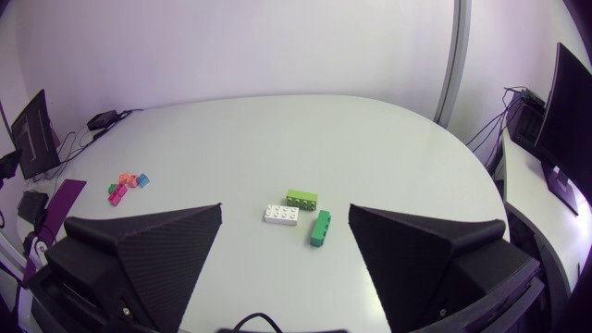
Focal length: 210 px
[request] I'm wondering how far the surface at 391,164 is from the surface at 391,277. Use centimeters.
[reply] approx 50.0 centimeters
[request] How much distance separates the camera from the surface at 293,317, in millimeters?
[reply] I'd estimate 258 millimeters.
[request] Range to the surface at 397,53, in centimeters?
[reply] I'd say 72.7 centimeters.
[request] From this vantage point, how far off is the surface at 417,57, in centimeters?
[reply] Roughly 72.2 centimeters from the viewpoint.
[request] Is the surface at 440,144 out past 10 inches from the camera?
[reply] Yes
